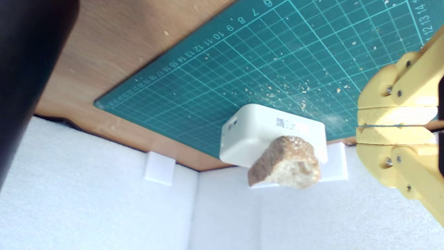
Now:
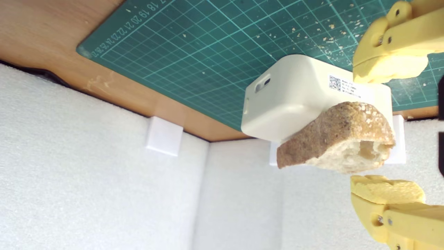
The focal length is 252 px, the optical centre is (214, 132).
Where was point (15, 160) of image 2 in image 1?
[38, 192]
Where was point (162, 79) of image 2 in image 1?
[158, 122]
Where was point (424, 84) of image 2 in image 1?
[347, 119]
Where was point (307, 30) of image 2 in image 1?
[255, 90]
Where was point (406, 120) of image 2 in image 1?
[346, 145]
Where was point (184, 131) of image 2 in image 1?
[176, 163]
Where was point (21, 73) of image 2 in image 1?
[44, 121]
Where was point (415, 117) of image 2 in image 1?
[353, 143]
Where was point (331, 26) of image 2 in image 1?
[269, 87]
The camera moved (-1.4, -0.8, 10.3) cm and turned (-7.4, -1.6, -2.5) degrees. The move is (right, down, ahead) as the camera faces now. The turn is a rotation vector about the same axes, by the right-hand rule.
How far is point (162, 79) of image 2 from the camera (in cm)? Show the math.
Same point in image 1: (158, 122)
Lens distortion: small
Corrected for the turn = (158, 122) rotated by (7.4, 1.6, 2.5) degrees = (166, 87)
Disparity in y = 87 − 79 = 8 px, too small to triangulate
Depth by eye ≈ 35.4 cm
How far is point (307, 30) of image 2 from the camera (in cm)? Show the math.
Same point in image 1: (255, 90)
Lens distortion: small
Corrected for the turn = (255, 90) rotated by (7.4, 1.6, 2.5) degrees = (266, 57)
Disparity in x = 266 − 307 = -41 px
Pixels from centre = 266 − 214 = 52 px
Depth = (focal length × move right − pixels from centre × move ahead) ÷ disparity = (252 × (-1.4) − 52 × 10.3) ÷ (-41) = (-352.8 − 535.6) ÷ (-41) = -888.4 ÷ (-41) = 21.7 cm
